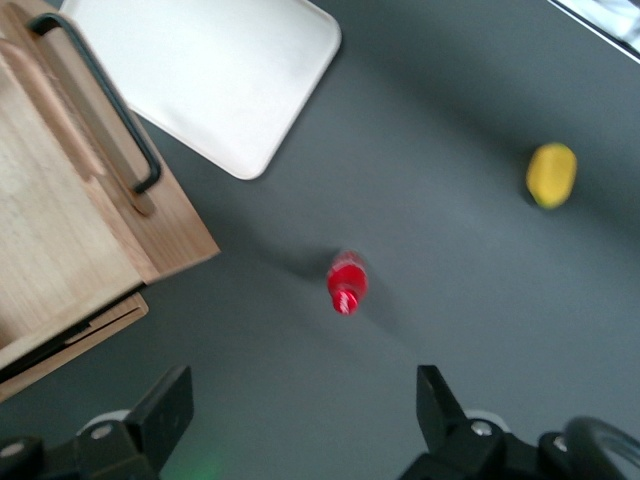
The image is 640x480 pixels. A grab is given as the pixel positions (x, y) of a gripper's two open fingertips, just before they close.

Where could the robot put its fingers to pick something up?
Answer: [[325, 286], [366, 296]]

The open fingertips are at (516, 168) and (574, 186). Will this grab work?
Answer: Yes

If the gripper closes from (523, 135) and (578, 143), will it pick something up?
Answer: No

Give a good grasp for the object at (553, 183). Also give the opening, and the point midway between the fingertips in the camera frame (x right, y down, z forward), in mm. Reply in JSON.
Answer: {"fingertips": [[515, 171], [576, 182]], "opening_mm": 90, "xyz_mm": [321, -93, 556]}

